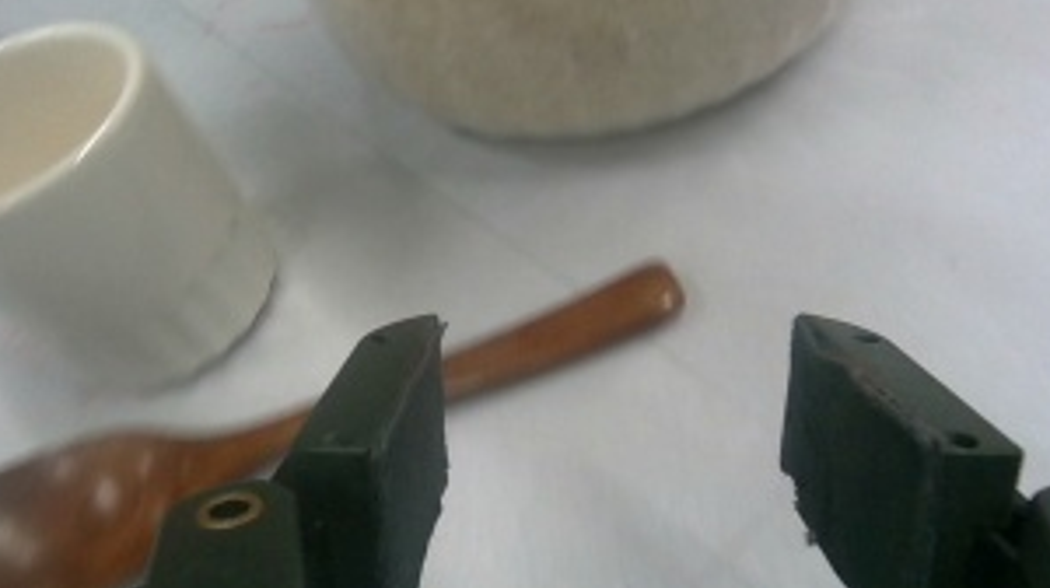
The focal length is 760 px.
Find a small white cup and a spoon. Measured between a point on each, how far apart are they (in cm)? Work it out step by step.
Small white cup: at (92, 159), depth ≈ 14.7 cm
Spoon: at (33, 544), depth ≈ 16.8 cm
Difference in the image plane ≈ 8.5 cm
Depth difference = 16.8 − 14.7 = 2.1 cm
Total distance = √(difference in the image plane² + depth difference²) = √(8.5² + 2.1²) = 8.8 cm
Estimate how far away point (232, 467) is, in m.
0.178
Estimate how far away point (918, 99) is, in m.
0.206
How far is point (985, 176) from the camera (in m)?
0.188
